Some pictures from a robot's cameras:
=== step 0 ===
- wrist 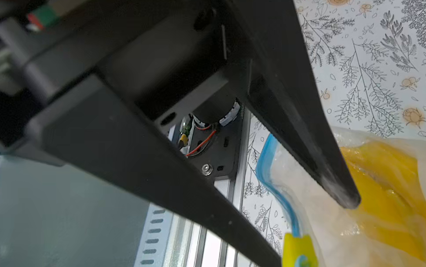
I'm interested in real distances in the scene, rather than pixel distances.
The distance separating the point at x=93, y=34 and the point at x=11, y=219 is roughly 53 cm.
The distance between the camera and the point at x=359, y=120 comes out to 32 cm.
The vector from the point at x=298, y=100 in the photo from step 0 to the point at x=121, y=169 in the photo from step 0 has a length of 5 cm.
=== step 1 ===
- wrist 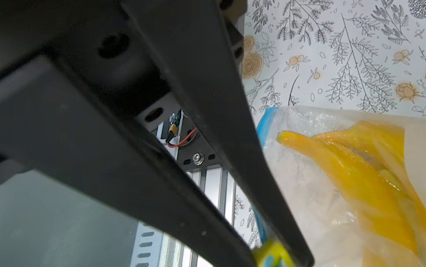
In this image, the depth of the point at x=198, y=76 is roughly 7 cm.
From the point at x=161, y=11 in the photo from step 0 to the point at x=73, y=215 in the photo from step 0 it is 45 cm.
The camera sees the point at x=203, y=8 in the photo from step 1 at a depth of 7 cm.
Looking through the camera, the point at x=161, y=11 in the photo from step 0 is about 8 cm away.
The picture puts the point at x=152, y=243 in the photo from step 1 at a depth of 37 cm.
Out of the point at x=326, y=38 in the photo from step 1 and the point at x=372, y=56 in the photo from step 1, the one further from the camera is the point at x=326, y=38 in the photo from step 1.
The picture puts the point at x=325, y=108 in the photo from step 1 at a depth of 32 cm.
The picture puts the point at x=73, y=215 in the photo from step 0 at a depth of 47 cm.
